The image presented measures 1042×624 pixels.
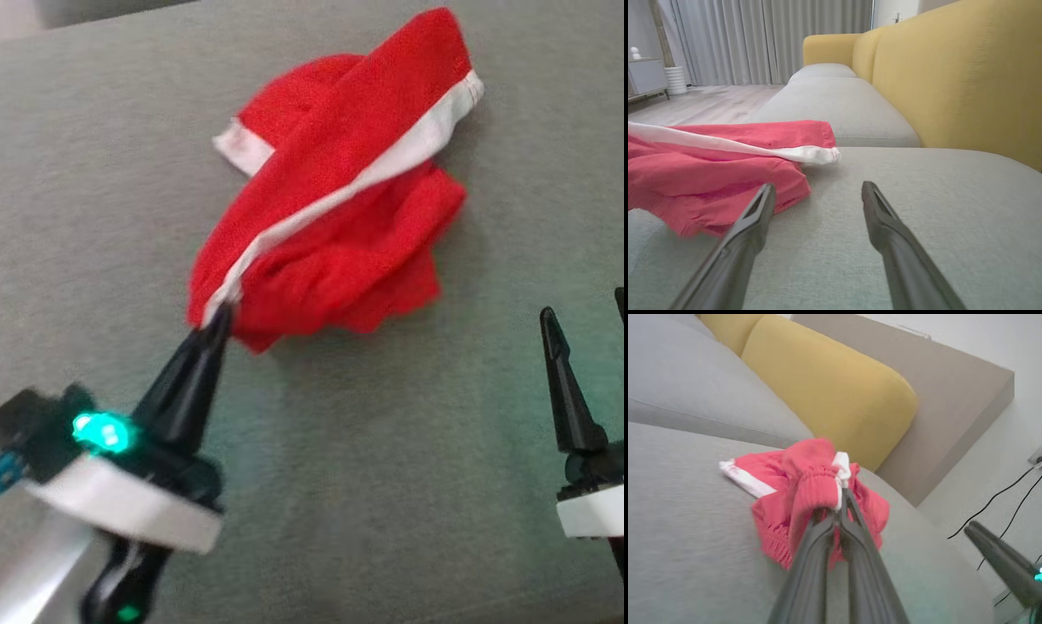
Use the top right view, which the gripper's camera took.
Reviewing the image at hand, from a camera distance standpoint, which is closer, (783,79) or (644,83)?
(644,83)

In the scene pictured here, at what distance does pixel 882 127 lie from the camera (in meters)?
0.628

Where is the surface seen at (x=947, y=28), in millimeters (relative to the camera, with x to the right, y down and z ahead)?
(289, -327, 593)

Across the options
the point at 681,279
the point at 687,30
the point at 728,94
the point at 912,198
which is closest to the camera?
the point at 681,279

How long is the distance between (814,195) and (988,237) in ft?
0.635

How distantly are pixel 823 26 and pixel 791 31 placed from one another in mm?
487

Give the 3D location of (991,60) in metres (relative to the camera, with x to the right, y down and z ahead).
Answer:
(0.328, -0.200, 0.482)

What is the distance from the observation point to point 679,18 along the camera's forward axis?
304.2 cm

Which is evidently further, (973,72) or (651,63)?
(651,63)

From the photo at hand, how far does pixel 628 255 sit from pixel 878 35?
166.2 cm

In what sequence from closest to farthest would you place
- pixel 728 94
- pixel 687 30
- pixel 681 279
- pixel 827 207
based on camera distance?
1. pixel 681 279
2. pixel 827 207
3. pixel 728 94
4. pixel 687 30

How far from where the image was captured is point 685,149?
0.560 feet

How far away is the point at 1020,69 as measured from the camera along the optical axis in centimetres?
48.2

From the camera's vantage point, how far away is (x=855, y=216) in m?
0.239

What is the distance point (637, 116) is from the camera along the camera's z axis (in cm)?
189.1

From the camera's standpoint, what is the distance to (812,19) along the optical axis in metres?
3.183

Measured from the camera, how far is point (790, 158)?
0.255 meters

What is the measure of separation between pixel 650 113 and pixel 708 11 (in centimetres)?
196.1

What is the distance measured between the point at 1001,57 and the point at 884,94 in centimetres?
68.7

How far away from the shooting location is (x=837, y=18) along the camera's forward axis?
319.3 centimetres

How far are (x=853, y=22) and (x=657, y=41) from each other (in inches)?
107.52

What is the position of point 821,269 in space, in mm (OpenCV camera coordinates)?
(-12, 101, 179)

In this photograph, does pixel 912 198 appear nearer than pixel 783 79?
Yes
